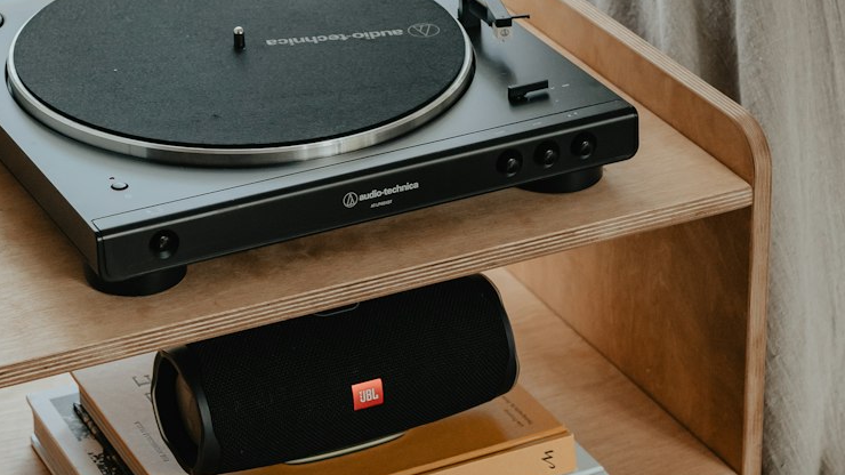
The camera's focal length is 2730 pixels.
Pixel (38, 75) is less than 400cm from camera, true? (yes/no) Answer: Yes
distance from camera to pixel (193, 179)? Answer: Roughly 156.9cm
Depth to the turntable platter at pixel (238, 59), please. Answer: Roughly 168.8cm
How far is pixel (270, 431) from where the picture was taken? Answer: Roughly 164.4cm
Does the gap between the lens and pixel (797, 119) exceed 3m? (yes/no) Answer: No
